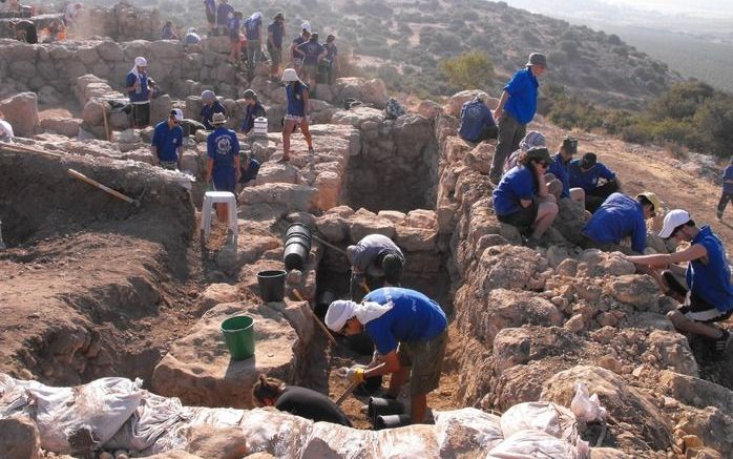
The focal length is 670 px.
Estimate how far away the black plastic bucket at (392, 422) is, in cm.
549.6
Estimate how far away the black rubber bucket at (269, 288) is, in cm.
702.7
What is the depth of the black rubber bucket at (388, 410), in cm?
584.8
